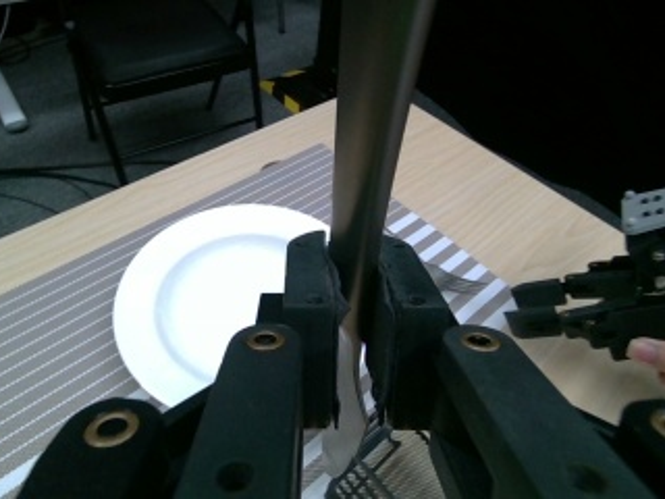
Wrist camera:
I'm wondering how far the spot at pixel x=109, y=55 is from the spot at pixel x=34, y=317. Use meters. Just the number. 0.882
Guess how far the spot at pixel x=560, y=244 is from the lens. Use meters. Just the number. 0.497
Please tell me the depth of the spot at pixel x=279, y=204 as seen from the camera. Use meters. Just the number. 0.487
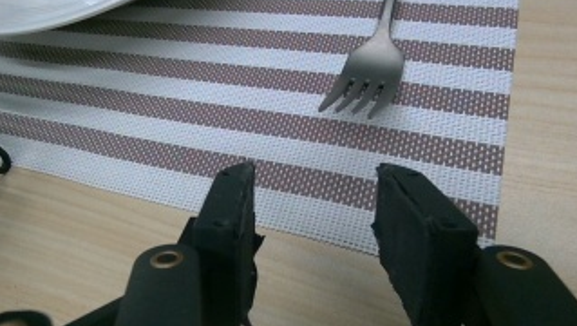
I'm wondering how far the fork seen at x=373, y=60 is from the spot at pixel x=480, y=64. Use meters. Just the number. 0.041
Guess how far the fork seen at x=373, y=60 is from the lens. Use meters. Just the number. 0.162
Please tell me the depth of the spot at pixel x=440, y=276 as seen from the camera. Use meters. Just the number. 0.070
